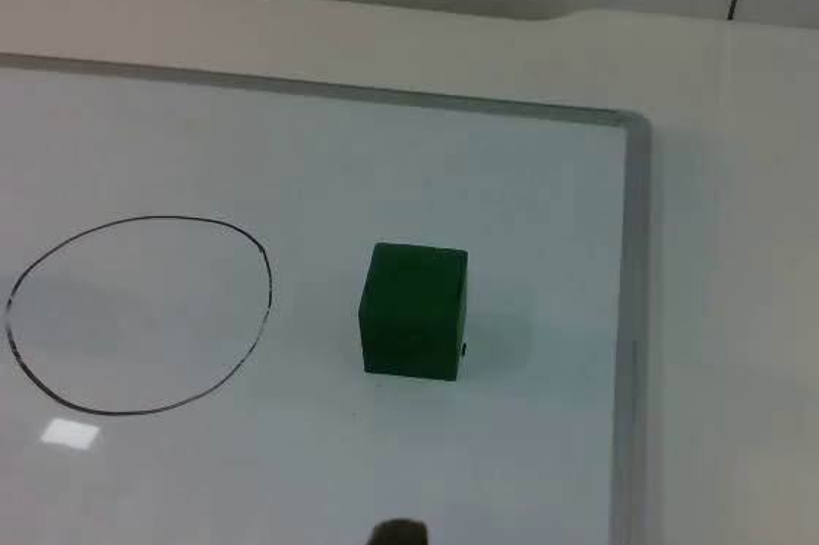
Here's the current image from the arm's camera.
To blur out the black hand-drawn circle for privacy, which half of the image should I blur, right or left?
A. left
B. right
A

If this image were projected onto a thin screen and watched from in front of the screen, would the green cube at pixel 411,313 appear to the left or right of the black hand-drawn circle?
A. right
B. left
A

